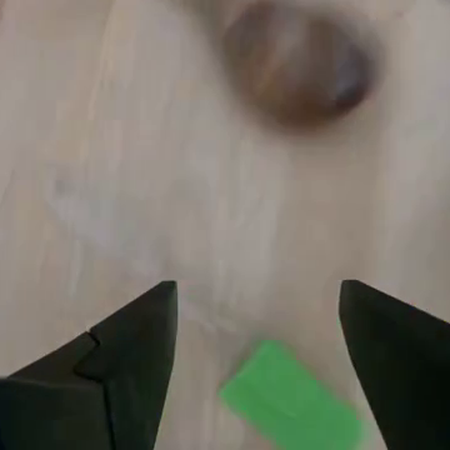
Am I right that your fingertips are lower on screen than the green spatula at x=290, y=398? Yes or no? no
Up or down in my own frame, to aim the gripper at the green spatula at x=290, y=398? down
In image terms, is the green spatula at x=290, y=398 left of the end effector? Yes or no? no
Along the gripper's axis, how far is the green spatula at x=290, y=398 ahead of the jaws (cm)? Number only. 4
